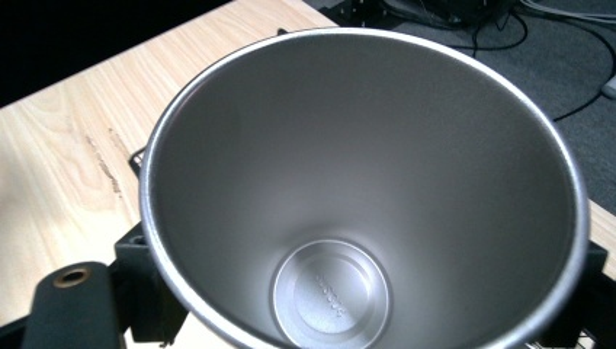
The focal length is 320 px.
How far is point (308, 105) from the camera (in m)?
0.089
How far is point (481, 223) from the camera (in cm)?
7.3
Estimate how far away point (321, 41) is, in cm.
7.6
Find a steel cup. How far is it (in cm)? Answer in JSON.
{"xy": [362, 189], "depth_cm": 11.7}
